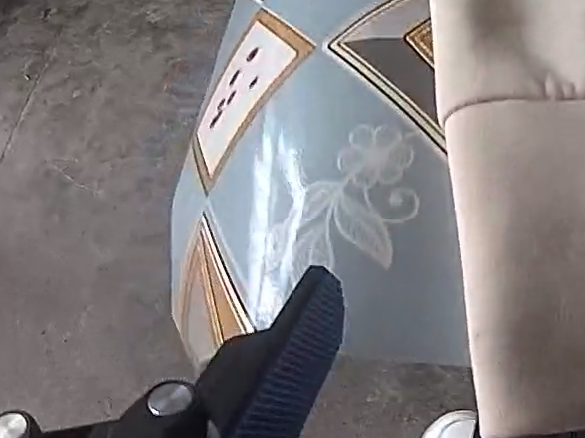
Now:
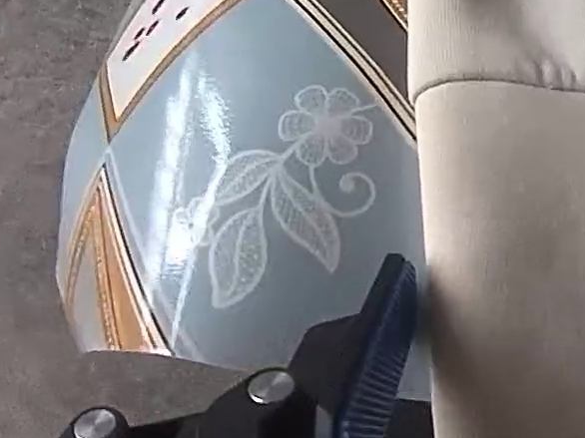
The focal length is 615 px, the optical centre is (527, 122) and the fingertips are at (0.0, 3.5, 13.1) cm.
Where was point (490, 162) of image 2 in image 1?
[507, 167]
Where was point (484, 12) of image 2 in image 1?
[495, 44]
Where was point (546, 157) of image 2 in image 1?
[555, 158]
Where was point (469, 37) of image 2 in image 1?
[483, 66]
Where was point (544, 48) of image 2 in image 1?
[548, 67]
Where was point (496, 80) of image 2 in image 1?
[506, 99]
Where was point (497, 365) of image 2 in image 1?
[525, 338]
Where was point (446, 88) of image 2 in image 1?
[466, 111]
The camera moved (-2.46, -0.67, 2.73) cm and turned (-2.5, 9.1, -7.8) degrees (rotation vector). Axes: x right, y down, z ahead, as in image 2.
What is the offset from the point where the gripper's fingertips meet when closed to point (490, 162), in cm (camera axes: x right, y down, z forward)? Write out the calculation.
Match in image 1: (507, 167)
Lens distortion: small
Without the rotation = (507, 167) rotated by (2.5, -9.1, 7.8) degrees = (404, 131)
Parallax in x = 404 - 490 = -86 px
Pixels from centre = 404 - 527 = -123 px
Depth = (focal length · move right - pixels from centre · move ahead) / parallax = (615 · (-2.46) - (-123) · 2.73) / (-86) = (-1512.9 - (-335.79)) / (-86) = -1177.11 / (-86) = 13.7 cm
Right of the camera = (x - centre x) · depth / focal length = (490 - 527) · 13.7 / 615 = -0.8 cm
Down from the camera = (y - centre y) · depth / focal length = (162 - 122) · 13.7 / 615 = 0.9 cm
From the fingertips = (right, down, depth) - fingertips = (-0.8, 0.9, 13.7) - (0.0, 3.5, 13.1) = (-0.8, -2.6, 0.6) cm
Between the fingers? no
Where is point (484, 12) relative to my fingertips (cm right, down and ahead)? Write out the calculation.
Match in image 1: (495, 44)
Lens distortion: small
Without the rotation = (495, 44) rotated by (2.5, -9.1, 7.8) degrees = (408, 4)
Parallax in x = 408 - 484 = -76 px
Pixels from centre = 408 - 527 = -119 px
Depth = (focal length · move right - pixels from centre · move ahead) / parallax = (615 · (-2.46) - (-119) · 2.73) / (-76) = (-1512.9 - (-324.87)) / (-76) = -1188.03 / (-76) = 15.6 cm
Right of the camera = (x - centre x) · depth / focal length = (484 - 527) · 15.6 / 615 = -1.1 cm
Down from the camera = (y - centre y) · depth / focal length = (12 - 122) · 15.6 / 615 = -2.8 cm
From the fingertips = (right, down, depth) - fingertips = (-1.1, -2.8, 15.6) - (0.0, 3.5, 13.1) = (-1.1, -6.3, 2.5) cm
Between the fingers? no
